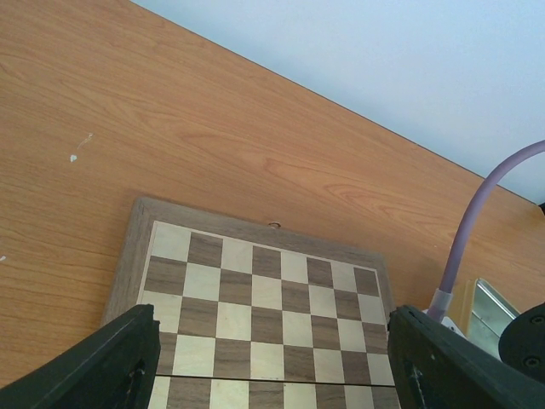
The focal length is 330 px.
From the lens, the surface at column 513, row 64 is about 20.4 in away.
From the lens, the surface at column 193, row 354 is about 9.9 in away.
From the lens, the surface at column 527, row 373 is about 5.3 in away.
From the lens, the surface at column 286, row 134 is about 18.6 in away.
